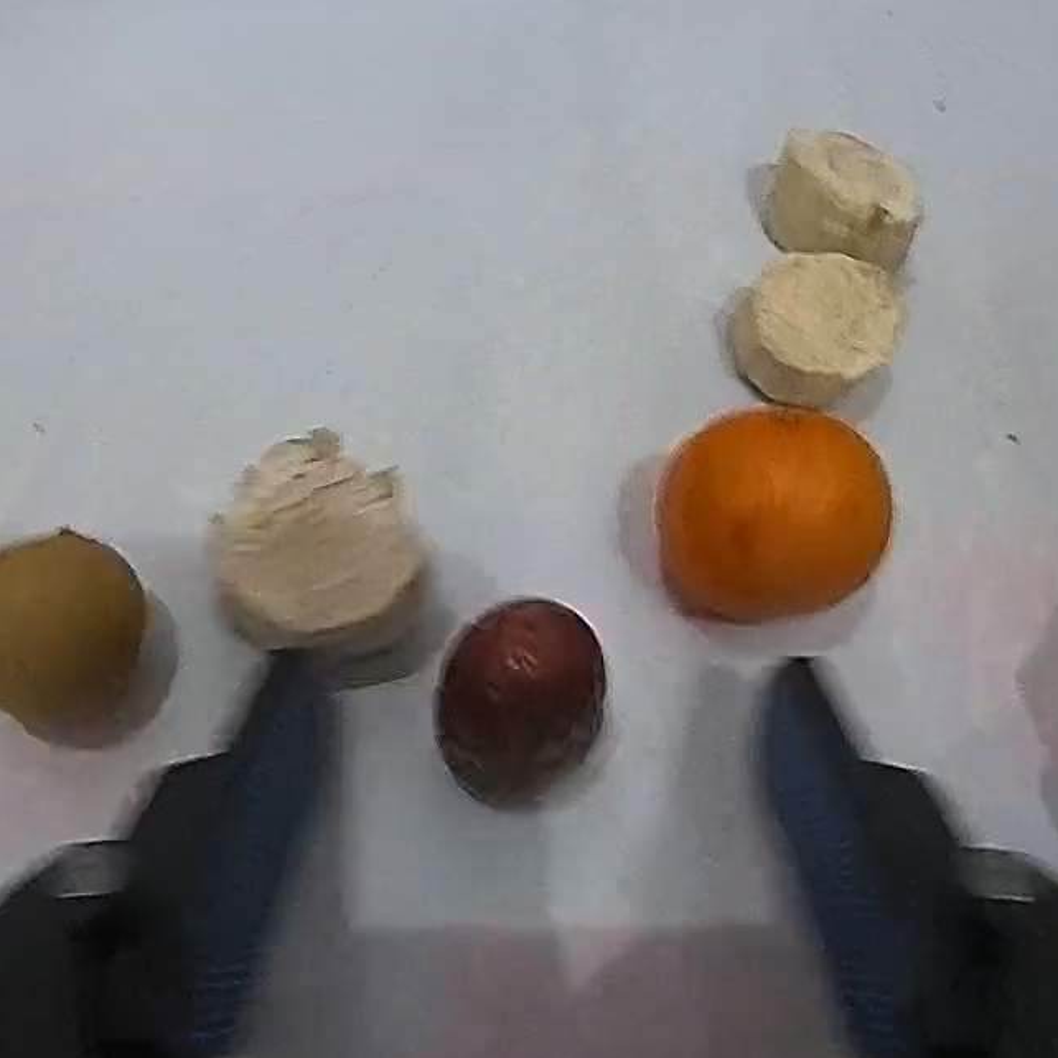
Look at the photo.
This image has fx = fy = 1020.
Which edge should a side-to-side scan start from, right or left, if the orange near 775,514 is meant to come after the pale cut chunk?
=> left
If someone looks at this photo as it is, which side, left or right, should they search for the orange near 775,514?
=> right
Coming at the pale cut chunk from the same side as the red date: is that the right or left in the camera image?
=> right
